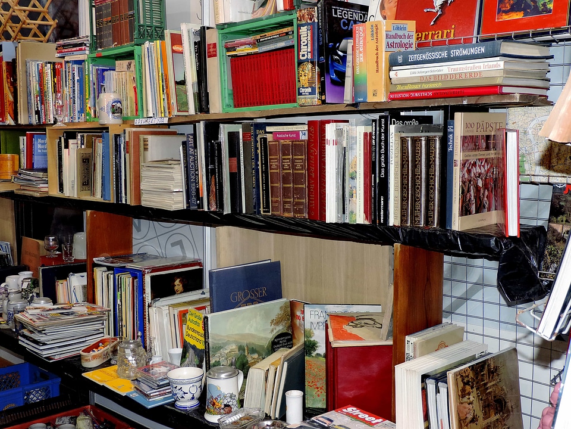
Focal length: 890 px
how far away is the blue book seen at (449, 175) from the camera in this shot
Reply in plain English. Relative to the camera, the blue book seen at (449, 175) sits at a depth of 2.03 m.
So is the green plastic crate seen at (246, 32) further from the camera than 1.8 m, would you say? Yes
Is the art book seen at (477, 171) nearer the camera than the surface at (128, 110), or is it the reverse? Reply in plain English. When the art book seen at (477, 171) and the surface at (128, 110) are compared by distance to the camera, the closer is the art book seen at (477, 171).
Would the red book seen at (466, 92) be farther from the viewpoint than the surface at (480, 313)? No
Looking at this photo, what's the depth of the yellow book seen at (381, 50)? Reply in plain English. Judging by eye, the yellow book seen at (381, 50) is 2.09 m from the camera.
